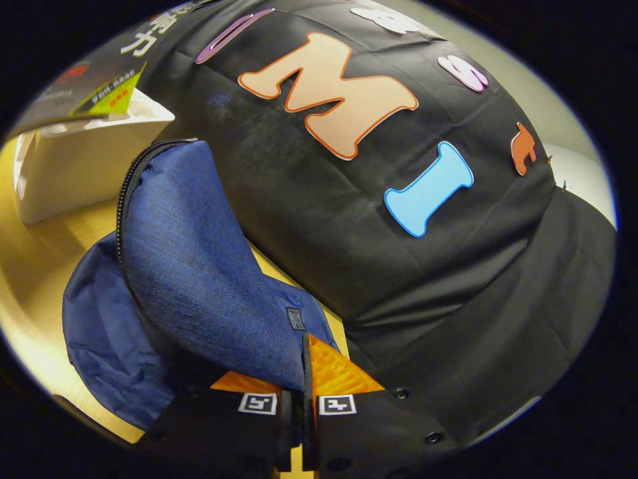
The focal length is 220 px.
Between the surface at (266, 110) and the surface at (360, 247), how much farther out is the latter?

15.0 centimetres

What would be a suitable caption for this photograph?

A robotic gripper holds a blue fabric item before a black cloth decorated with colourful letters.

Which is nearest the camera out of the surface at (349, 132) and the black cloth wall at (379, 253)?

the surface at (349, 132)

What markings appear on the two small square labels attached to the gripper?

Black-and-white, code-like patterns

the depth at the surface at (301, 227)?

55.8 centimetres

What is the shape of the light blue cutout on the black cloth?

It is shaped like the capital letter I, with a bar at each end.

